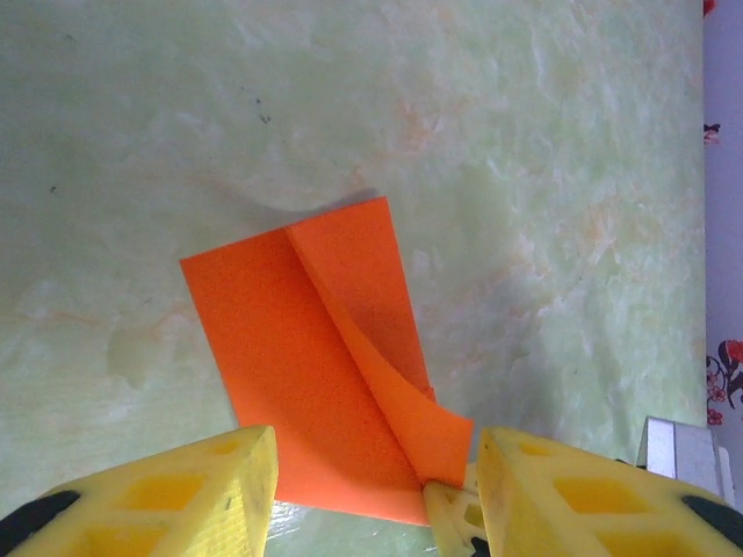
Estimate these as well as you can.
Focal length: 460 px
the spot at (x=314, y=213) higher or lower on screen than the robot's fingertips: higher
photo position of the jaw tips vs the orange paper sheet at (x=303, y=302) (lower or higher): lower
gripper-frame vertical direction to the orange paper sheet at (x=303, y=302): down
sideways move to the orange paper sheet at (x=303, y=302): left by 32 millimetres
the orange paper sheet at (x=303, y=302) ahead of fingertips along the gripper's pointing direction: 94 millimetres
